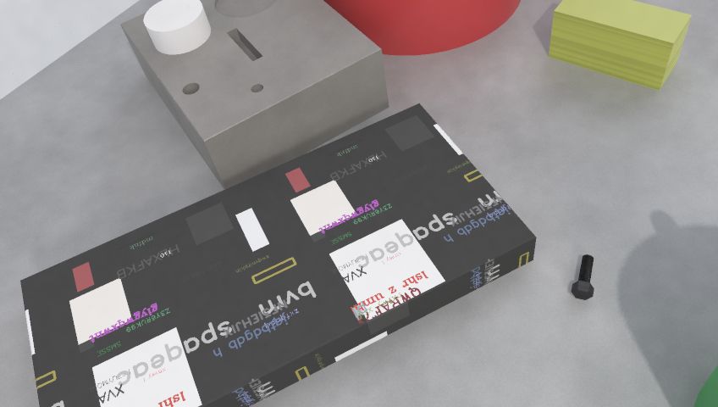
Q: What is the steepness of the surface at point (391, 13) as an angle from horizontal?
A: approximately 86°
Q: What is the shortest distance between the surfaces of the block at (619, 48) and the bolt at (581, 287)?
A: approximately 14.6 cm
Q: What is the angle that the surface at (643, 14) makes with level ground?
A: approximately 0°
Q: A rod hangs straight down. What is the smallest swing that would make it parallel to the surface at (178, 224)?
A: approximately 90°
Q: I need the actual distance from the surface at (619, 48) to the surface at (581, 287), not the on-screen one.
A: approximately 17.6 cm
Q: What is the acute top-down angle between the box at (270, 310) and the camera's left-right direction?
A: approximately 26°
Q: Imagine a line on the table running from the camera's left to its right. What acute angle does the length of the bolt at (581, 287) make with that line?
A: approximately 70°
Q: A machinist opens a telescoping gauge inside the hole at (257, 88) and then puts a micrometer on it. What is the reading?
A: approximately 0.8 cm
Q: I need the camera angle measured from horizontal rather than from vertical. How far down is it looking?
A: approximately 50°
